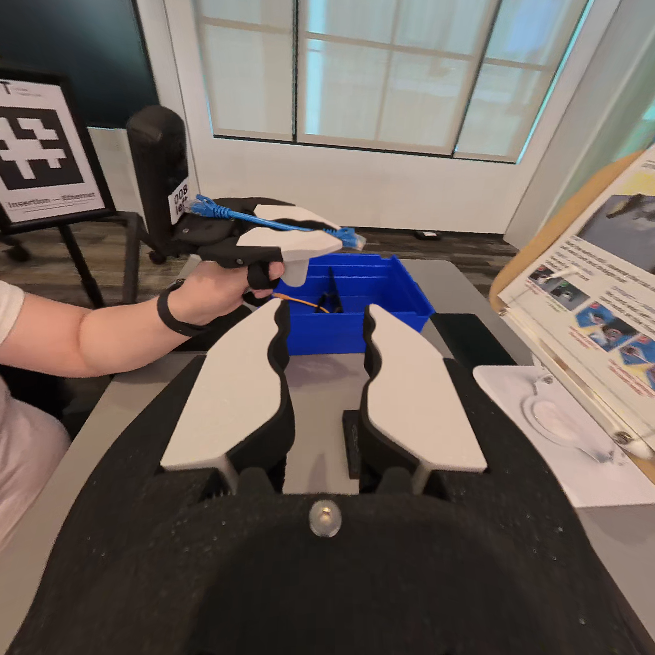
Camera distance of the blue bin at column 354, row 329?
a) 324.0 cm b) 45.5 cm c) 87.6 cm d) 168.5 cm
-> b
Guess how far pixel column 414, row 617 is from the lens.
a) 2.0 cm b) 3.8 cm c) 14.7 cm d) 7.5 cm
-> b
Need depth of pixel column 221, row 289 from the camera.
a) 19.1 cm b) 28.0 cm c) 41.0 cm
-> b
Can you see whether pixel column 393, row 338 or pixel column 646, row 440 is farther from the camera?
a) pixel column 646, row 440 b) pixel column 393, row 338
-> a
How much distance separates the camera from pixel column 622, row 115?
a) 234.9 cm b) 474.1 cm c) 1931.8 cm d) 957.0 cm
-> a
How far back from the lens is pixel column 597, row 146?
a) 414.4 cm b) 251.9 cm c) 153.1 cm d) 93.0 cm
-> b
